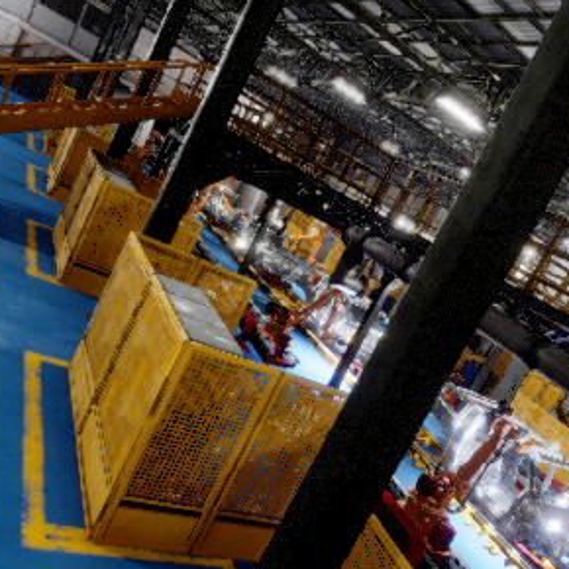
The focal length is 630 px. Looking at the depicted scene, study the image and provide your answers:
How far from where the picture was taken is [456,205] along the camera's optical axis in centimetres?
429

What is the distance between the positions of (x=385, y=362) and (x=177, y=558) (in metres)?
3.73

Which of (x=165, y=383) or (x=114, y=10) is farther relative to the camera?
(x=114, y=10)

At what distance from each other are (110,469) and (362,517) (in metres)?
3.14

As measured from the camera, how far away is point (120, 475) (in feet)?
20.6

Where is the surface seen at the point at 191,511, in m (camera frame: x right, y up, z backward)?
(-0.93, -2.37, -6.61)

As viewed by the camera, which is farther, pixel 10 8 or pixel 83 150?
pixel 10 8

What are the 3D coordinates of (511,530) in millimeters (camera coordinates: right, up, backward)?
(3775, -4131, -9633)

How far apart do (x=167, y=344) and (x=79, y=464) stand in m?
2.16

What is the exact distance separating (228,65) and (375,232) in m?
5.20

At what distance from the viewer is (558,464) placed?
10.4m

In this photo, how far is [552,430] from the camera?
1687cm

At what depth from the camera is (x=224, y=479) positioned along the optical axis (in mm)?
6595

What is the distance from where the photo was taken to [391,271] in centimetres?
1275

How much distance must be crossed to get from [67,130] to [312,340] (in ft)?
37.0

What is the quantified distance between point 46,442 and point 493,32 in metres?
13.0

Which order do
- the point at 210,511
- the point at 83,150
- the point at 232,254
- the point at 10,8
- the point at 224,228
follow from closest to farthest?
the point at 210,511
the point at 83,150
the point at 232,254
the point at 224,228
the point at 10,8

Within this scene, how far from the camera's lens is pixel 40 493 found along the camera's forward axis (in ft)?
22.4

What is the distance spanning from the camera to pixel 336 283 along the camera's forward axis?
14.5 m

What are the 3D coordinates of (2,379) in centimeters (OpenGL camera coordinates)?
(-347, -128, -880)

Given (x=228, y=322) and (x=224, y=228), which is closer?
(x=228, y=322)

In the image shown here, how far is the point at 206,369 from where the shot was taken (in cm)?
645

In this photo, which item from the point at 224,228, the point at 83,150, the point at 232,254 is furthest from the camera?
the point at 224,228
